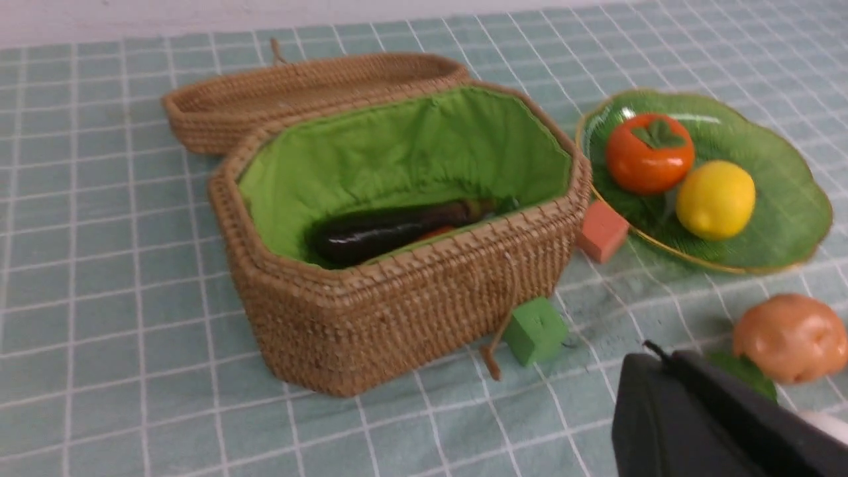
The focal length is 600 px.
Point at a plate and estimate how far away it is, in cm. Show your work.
Position in the image: (776, 244)
Edge pixels: (583, 116), (817, 245)
Apparent size = √((817 − 583)² + (245 − 116)²) = 267 px
Actual size ≈ 24.9 cm
Distance = focal length × actual size ÷ apparent size = 600 × 24.9 ÷ 267 = 56.0 cm
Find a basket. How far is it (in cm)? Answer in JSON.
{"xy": [216, 116], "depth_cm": 46.4}
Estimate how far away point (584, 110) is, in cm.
69.0
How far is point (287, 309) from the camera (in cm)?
37.0
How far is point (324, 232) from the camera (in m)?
0.472
